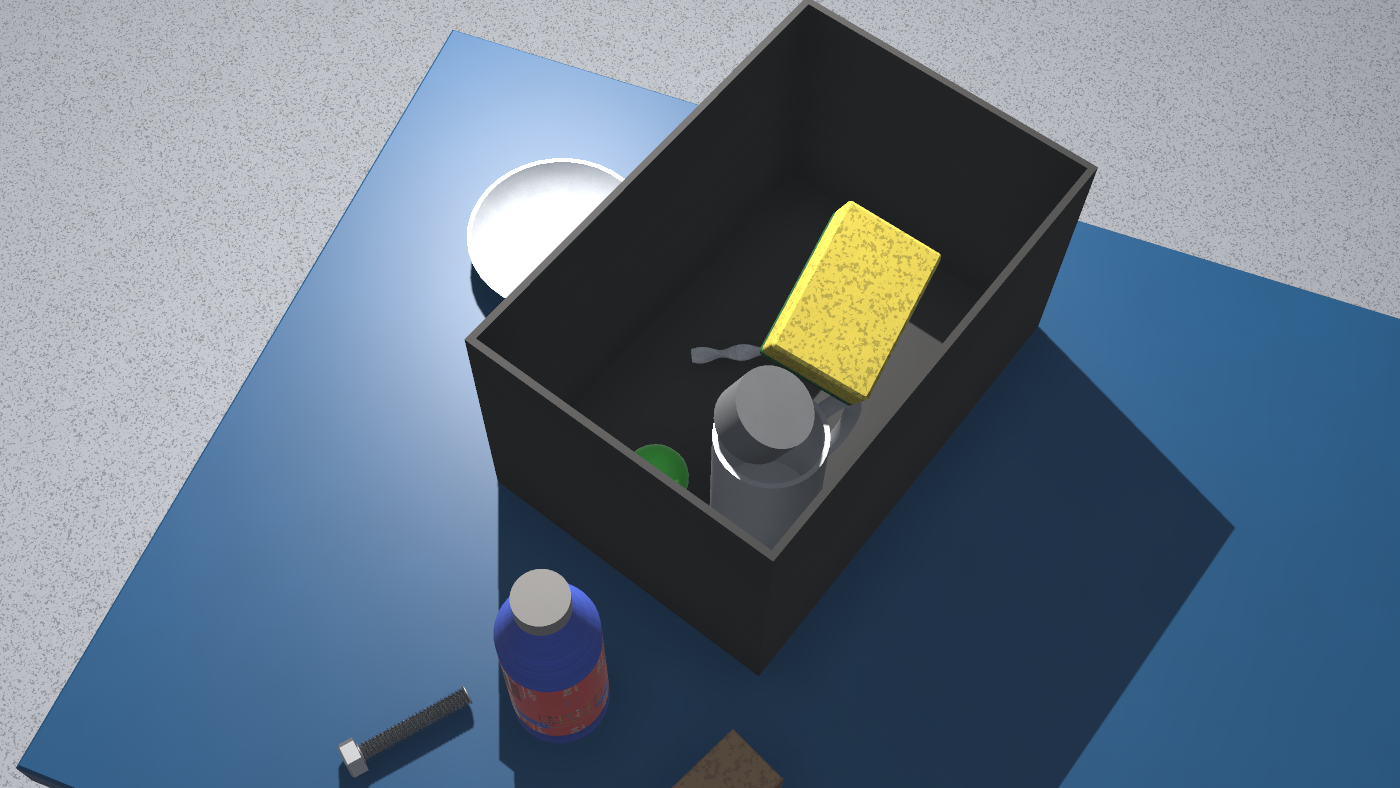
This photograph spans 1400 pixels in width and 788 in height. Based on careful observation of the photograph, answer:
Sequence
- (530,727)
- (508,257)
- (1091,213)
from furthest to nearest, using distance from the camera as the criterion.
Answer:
(1091,213)
(508,257)
(530,727)

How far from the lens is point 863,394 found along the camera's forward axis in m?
0.88

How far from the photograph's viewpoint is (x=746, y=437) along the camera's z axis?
0.86 m

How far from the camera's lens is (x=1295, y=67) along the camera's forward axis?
2236 mm

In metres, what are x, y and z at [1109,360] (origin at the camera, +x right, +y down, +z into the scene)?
(0.262, -0.021, 1.023)

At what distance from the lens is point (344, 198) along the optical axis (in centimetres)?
211.4

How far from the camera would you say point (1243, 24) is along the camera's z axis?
7.456ft

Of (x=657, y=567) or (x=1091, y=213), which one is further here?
(x=1091, y=213)

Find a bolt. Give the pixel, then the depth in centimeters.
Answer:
(398, 732), 88.8 centimeters

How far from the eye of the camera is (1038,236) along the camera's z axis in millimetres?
863

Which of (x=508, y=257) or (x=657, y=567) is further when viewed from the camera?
(x=508, y=257)

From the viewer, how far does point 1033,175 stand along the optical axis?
0.92 meters

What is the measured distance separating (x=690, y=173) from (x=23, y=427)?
4.290ft

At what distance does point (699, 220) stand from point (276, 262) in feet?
3.94

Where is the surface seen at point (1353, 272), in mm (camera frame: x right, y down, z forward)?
(847, -157, 2072)

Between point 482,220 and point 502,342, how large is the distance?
0.695 ft

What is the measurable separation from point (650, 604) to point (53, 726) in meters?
0.34

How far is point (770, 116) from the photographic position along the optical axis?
994 millimetres

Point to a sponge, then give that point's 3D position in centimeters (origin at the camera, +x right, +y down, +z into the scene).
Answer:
(850, 304), at (8.3, -5.0, 88.5)
